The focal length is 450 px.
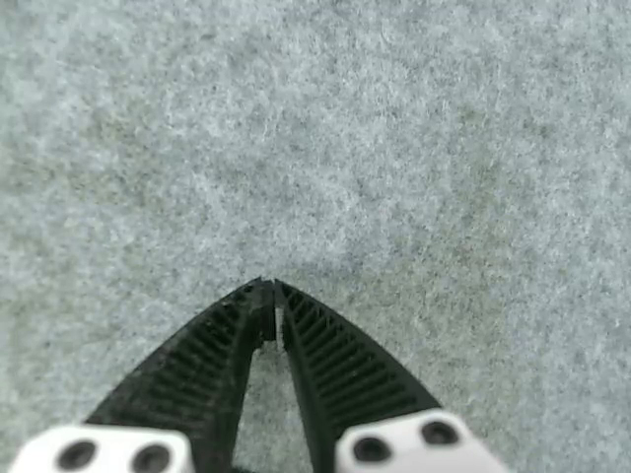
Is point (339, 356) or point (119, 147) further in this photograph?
point (119, 147)

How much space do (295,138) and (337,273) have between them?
5.1 centimetres

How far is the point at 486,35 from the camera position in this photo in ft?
0.581

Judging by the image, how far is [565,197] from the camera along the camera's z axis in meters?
0.179

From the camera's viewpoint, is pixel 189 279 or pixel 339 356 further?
pixel 189 279

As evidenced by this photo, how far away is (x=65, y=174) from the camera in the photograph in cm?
14.1

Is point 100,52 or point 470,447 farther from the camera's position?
point 100,52

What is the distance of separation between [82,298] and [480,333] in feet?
0.439

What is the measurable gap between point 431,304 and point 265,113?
90 mm

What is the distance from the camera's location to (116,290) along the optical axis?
0.143m

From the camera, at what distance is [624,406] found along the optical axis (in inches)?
7.07

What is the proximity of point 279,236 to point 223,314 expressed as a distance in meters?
0.053

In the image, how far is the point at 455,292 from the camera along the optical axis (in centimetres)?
15.9

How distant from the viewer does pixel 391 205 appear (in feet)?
0.553

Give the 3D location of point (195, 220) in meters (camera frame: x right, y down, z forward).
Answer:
(-0.041, -0.004, 0.158)

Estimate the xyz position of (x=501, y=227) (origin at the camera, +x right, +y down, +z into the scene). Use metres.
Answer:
(0.074, -0.001, 0.174)

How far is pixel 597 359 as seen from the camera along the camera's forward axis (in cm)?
17.7

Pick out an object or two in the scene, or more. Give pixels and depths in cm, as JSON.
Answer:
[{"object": "grey felt table", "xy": [414, 138], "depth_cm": 17.2}]
